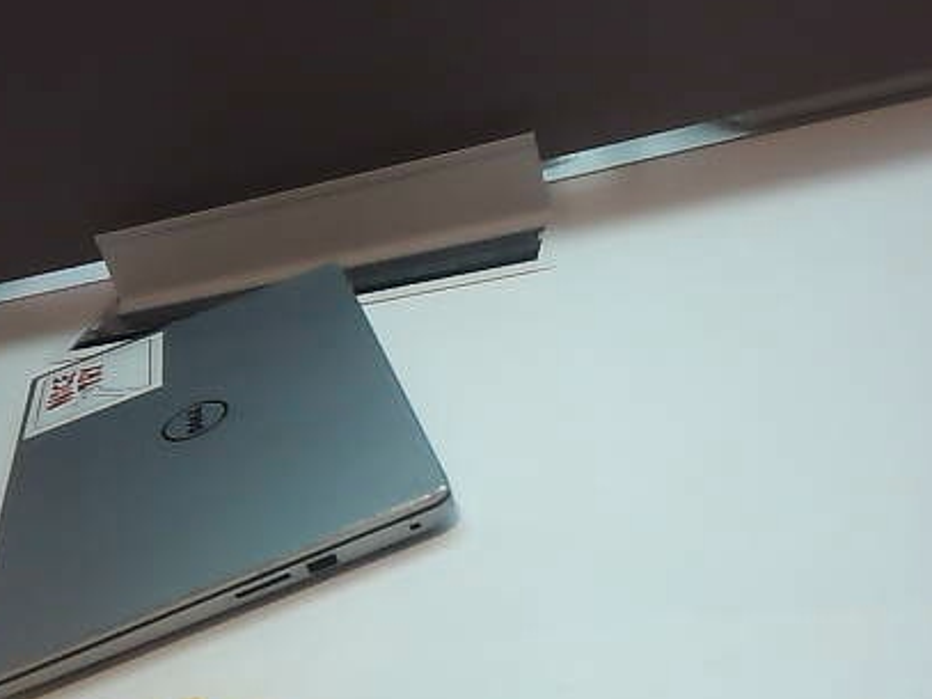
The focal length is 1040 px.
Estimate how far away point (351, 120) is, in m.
0.766
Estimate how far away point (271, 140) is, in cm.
78.8
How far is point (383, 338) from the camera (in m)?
0.657
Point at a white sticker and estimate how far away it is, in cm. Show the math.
Pixel: (122, 372)
Edge pixels: (29, 407), (164, 357)
Size in pixels = sqrt((164 - 29)^2 + (407 - 357)^2) = 144 px
True size ≈ 9.4 cm
Depth = focal length * true size / size in pixels = 1040 * 9.4 / 144 = 67.9 cm
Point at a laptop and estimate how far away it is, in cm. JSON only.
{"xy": [239, 452], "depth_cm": 54.4}
